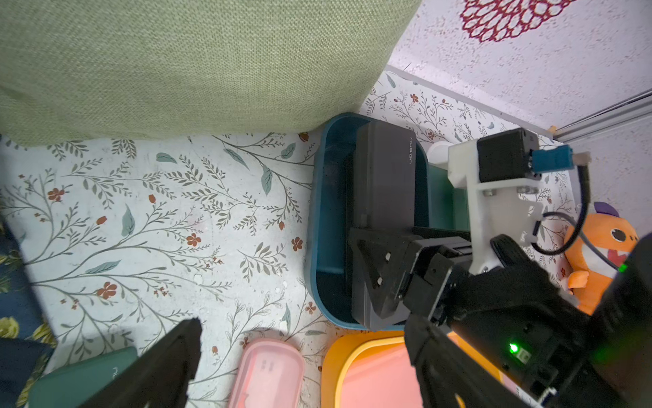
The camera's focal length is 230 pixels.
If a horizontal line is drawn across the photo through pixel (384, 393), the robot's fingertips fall above it.
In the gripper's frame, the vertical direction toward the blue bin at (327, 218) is down.
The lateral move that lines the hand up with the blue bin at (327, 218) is 0.024 m right.
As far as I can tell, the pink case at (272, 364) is 0.256 m from the camera.
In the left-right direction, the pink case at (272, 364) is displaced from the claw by 0.042 m left.
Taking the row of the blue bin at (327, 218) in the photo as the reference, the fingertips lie below it.
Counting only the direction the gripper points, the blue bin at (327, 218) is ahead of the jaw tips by 0.216 m.
